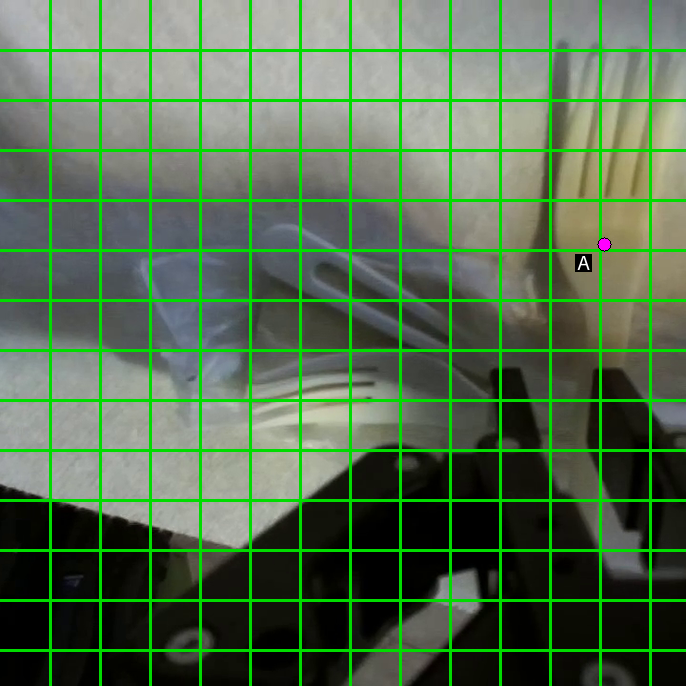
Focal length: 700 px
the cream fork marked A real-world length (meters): 0.05
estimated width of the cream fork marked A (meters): 0.02
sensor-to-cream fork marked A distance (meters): 0.14
